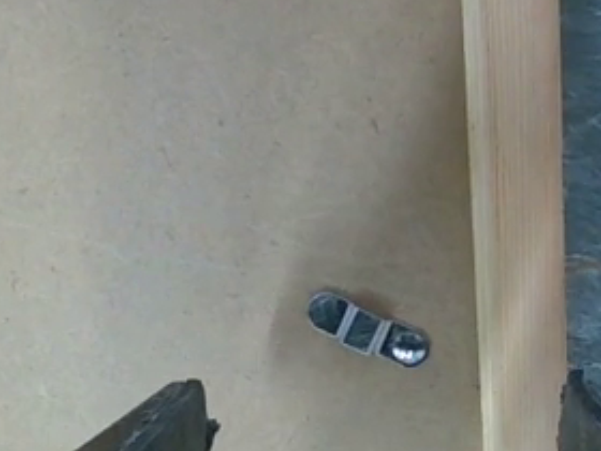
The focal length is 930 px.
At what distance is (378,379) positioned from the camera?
17.5 cm

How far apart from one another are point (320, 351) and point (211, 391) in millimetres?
23

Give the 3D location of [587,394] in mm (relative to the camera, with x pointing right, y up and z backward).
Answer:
(42, -24, -129)

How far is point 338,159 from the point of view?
0.171 metres

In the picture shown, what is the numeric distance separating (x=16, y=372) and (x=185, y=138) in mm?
60

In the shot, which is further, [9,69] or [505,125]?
[9,69]

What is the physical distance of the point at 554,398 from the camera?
16.4cm

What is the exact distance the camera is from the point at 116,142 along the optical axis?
0.181 metres

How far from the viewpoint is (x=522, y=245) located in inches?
6.24

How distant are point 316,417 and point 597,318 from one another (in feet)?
0.187

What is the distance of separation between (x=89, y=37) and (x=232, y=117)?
0.030 meters

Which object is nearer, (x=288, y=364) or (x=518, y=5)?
(x=518, y=5)

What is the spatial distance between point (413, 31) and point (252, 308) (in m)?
0.060

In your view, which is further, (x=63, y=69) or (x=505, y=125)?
(x=63, y=69)

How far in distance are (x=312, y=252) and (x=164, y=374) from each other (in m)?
0.039

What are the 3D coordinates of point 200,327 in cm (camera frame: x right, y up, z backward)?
(-1.9, -2.0, -18.2)

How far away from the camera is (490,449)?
0.168 m

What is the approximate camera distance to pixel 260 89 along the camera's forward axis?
0.173 m

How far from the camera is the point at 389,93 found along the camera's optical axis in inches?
6.55

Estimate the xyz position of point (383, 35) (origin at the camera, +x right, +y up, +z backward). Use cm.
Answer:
(1.5, 3.3, -16.5)

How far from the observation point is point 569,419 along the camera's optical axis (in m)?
0.134
